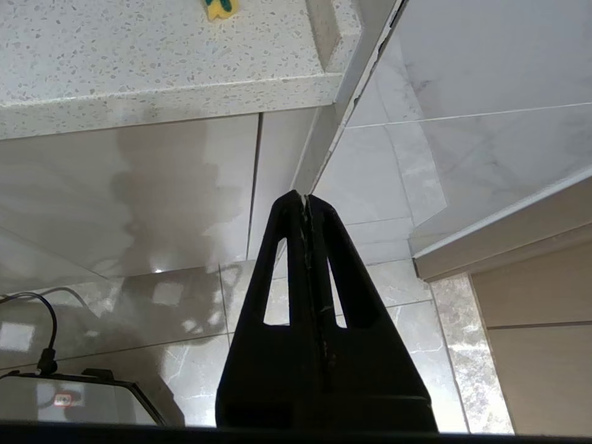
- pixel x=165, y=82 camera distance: 27.0 cm
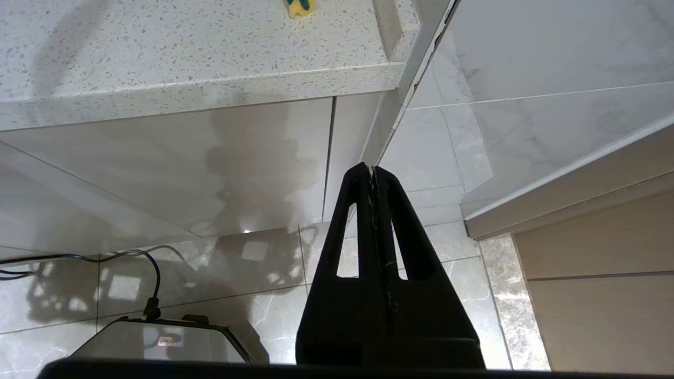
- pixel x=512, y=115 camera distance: 41.7 cm
